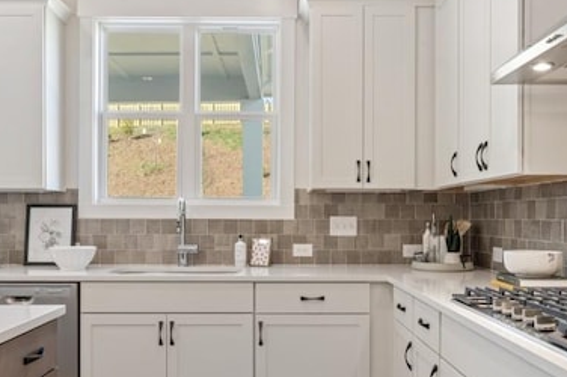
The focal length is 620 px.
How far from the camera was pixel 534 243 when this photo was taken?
9.70 feet

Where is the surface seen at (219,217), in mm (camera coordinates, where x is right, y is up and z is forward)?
(-403, -188, 3905)

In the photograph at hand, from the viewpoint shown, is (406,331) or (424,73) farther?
(424,73)

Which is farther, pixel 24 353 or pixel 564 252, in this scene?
pixel 564 252

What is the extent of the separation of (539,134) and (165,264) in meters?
2.39

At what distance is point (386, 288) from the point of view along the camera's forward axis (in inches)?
129

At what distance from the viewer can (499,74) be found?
2155 mm

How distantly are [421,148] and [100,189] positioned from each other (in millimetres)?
2023

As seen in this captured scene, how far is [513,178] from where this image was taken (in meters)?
2.68

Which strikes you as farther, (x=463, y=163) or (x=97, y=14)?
(x=97, y=14)

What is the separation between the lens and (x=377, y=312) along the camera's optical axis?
129 inches

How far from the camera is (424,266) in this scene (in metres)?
3.50

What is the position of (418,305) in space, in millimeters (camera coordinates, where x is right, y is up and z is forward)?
(586, -509, 2674)

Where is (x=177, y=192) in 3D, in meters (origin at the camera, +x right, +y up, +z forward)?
(-0.68, -0.03, 3.99)

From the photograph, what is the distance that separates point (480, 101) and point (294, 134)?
1.37 m

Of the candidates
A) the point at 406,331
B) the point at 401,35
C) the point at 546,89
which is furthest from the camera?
the point at 401,35

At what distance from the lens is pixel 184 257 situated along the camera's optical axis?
3752 mm

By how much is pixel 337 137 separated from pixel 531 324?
2.15 metres

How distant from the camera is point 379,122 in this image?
363 cm

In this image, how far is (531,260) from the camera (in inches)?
97.8

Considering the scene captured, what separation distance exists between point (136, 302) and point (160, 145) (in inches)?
45.8

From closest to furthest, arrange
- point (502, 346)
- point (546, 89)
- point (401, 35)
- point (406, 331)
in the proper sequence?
point (502, 346)
point (546, 89)
point (406, 331)
point (401, 35)

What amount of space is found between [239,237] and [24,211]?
1.36 m
